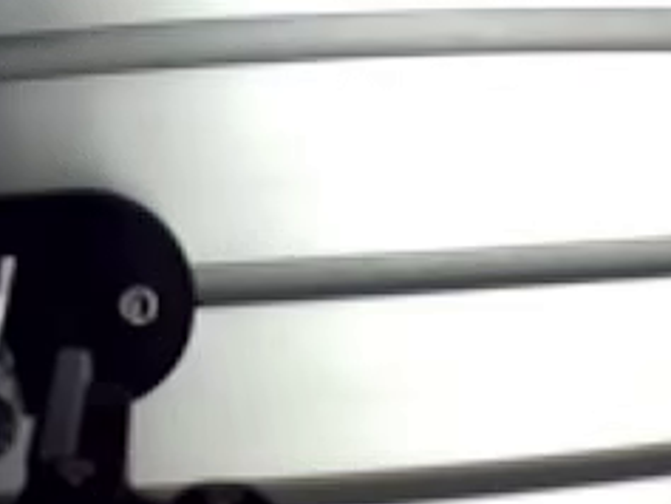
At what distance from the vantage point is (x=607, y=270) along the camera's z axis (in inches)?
9.46

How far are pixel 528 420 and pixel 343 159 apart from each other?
0.241ft

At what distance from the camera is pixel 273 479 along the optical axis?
0.798 ft

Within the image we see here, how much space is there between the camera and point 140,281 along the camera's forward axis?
0.21 m

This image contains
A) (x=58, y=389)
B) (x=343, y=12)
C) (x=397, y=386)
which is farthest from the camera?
(x=397, y=386)

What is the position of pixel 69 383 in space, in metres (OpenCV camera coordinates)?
(-0.041, 0.020, 0.163)

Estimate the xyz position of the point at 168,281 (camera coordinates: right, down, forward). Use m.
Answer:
(-0.033, 0.006, 0.212)

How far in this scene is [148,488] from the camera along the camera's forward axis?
0.23m

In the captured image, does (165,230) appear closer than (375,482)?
Yes

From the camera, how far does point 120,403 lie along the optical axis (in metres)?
0.16

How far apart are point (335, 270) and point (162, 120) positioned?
0.05 m

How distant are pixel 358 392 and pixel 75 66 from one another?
91 mm

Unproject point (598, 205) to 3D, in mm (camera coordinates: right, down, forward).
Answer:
(57, -10, 231)

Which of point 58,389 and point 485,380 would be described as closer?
point 58,389

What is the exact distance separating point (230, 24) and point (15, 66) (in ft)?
0.15

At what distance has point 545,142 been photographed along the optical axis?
226 millimetres

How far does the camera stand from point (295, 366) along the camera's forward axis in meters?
0.23

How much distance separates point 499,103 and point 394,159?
0.03m

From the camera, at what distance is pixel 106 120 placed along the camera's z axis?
0.697ft

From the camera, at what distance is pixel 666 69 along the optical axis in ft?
0.74

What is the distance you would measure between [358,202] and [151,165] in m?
0.04

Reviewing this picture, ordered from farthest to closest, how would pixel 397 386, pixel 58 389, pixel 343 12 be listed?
pixel 397 386, pixel 343 12, pixel 58 389
